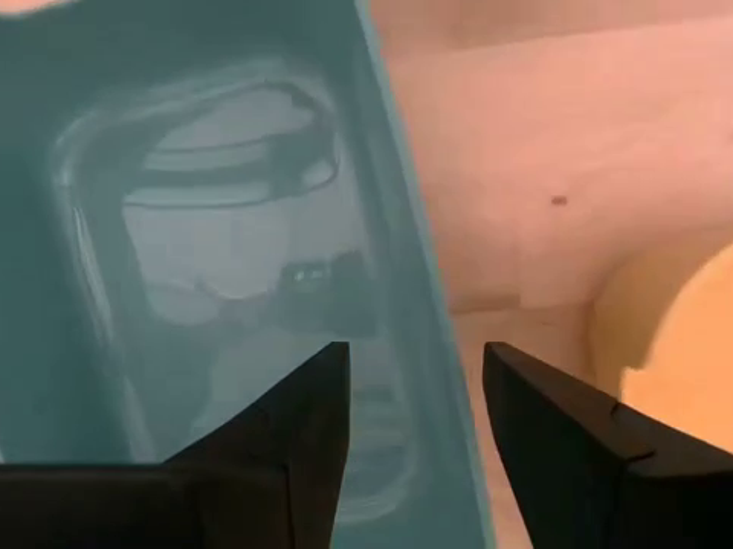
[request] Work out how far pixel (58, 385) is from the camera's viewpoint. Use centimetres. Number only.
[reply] 17
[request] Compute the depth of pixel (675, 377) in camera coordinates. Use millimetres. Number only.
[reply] 176
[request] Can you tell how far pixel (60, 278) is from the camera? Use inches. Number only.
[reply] 7
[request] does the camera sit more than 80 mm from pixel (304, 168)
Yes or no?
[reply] Yes
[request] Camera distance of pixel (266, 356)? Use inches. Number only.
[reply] 7
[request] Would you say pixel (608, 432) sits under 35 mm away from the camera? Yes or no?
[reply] No
